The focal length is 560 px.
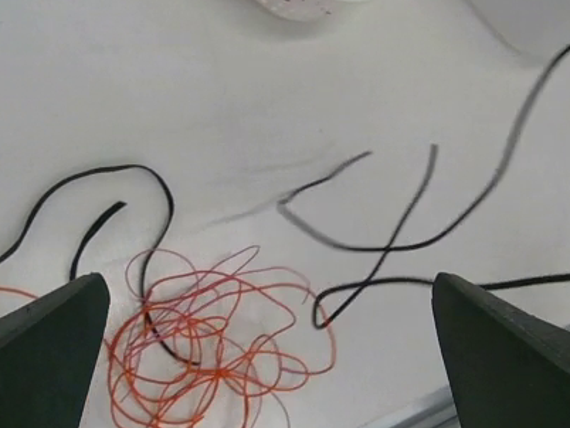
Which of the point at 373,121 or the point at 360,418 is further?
the point at 373,121

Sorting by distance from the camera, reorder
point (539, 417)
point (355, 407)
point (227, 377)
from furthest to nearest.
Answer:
point (355, 407), point (227, 377), point (539, 417)

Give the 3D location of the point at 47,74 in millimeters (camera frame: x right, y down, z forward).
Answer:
(-180, -106, 418)

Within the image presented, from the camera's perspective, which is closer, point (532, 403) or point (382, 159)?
point (532, 403)

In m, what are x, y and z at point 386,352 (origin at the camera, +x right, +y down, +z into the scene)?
(0.091, 0.124, 0.498)

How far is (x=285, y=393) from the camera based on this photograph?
0.450 m

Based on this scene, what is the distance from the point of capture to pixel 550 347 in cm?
9.3

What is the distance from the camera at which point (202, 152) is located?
18.08 inches

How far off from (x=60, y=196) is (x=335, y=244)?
0.762ft

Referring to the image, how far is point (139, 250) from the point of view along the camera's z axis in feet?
1.384

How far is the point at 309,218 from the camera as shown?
1.608 ft

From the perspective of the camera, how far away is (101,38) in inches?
17.38

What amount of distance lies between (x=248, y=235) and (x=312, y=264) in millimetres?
63

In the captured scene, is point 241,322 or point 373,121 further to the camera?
point 373,121

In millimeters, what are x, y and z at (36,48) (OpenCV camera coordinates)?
(-189, -125, 418)

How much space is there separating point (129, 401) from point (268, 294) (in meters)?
0.136

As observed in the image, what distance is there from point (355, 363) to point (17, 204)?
0.300 meters

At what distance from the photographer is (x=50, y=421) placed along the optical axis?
11.1cm

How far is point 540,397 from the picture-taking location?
0.091 m

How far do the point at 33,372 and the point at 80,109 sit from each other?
0.356 m

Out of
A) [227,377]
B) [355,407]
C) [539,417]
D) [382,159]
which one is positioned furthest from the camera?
[382,159]

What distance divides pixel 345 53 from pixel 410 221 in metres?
0.175

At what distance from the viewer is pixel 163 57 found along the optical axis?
462 mm
